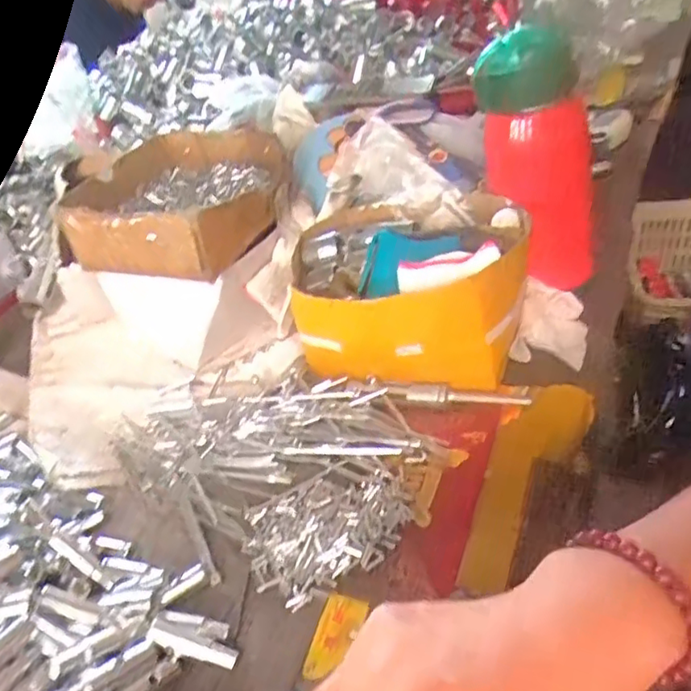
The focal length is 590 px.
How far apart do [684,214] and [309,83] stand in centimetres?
80.9

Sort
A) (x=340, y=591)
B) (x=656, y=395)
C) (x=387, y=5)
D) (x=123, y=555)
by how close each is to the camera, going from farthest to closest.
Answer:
(x=387, y=5), (x=656, y=395), (x=123, y=555), (x=340, y=591)

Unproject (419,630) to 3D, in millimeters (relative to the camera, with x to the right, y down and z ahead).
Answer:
(28, 109, 229)

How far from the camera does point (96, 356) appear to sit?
613mm

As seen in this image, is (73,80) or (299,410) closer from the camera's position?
(299,410)

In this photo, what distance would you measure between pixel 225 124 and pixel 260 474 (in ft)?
1.503

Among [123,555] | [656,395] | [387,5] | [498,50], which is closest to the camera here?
[123,555]

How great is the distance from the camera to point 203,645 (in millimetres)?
319

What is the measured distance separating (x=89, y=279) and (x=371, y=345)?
0.314m

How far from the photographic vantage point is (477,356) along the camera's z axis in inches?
16.38

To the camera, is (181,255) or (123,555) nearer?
(123,555)

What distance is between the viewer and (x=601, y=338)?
0.885 meters

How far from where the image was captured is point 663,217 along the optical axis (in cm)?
116.7

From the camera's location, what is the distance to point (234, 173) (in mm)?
588

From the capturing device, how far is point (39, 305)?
642mm

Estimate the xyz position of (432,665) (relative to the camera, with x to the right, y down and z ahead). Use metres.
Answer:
(0.031, 0.113, 0.210)

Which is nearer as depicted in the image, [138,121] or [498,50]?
[498,50]

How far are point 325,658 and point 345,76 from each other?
713 mm

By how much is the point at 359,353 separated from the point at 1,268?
1.685ft

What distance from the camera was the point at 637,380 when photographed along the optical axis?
0.902 meters

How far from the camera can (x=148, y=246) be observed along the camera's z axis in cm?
48.1

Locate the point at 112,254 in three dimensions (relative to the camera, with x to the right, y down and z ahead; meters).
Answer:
(-0.196, -0.077, 0.501)

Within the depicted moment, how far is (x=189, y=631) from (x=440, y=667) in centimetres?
17.2
